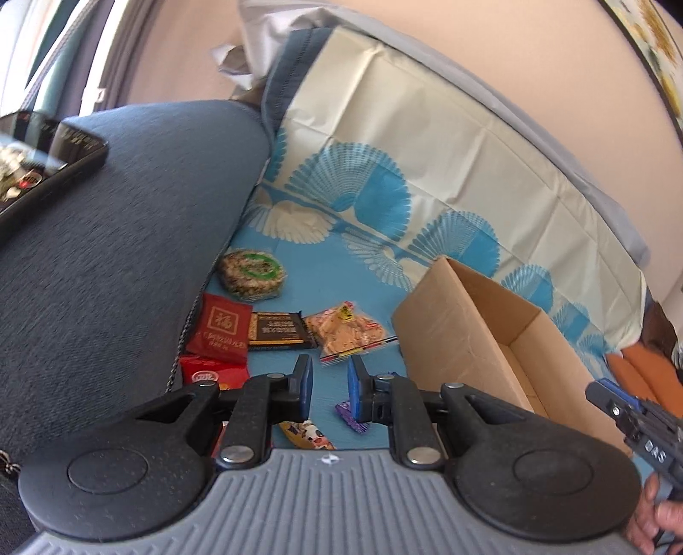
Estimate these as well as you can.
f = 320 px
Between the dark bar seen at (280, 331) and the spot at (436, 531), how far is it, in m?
Estimated: 0.302 m.
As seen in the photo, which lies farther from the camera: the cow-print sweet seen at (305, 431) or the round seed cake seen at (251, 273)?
I think the round seed cake.
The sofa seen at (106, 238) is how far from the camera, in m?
Maybe 0.115 m.
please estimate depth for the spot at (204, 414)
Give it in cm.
Roughly 7.7 cm from the viewpoint.
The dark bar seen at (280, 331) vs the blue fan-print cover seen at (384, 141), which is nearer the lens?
It looks like the dark bar is nearer.
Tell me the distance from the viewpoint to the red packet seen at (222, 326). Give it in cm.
It's roughly 28.7 cm from the lens.
